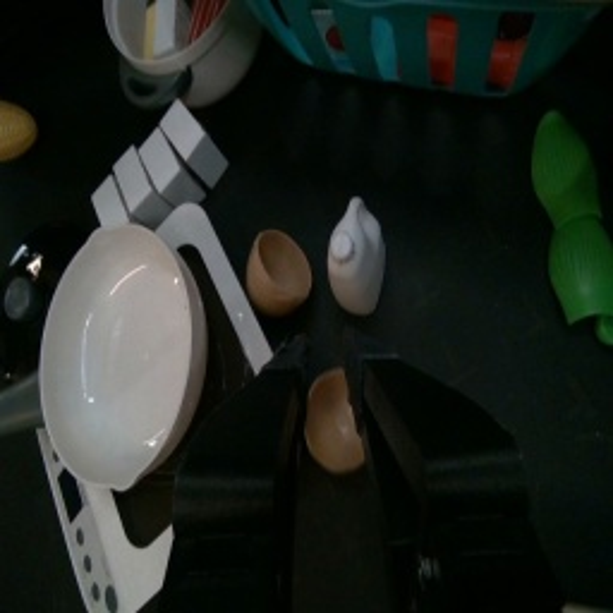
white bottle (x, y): <362, 257>
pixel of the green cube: Not in frame
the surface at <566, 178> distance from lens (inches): 9.0
